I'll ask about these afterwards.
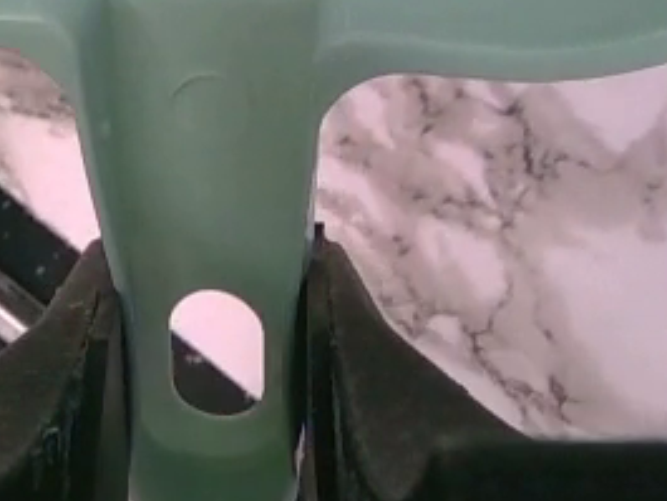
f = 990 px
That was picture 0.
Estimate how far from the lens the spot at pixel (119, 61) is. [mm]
103
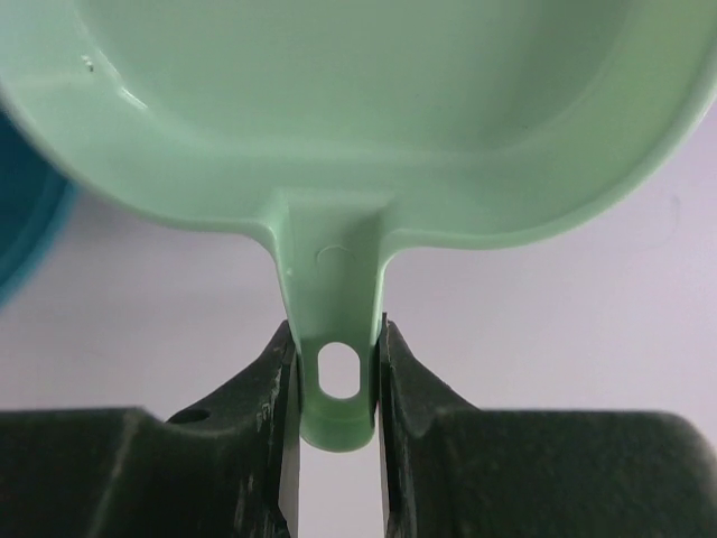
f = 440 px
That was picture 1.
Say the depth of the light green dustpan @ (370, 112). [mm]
109
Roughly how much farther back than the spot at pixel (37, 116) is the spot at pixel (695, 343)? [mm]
182
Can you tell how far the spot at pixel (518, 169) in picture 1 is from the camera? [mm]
108
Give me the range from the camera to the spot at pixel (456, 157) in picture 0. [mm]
327
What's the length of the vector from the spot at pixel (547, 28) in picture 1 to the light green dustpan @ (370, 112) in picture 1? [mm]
43
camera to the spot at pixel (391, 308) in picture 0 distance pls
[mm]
353
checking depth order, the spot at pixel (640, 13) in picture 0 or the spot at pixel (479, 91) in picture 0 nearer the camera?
spot at pixel (640, 13) in picture 0
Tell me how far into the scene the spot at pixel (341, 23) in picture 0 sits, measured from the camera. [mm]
101
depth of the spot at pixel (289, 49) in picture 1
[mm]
102
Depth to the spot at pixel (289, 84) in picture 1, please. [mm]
107
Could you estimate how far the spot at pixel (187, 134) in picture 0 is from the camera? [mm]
107
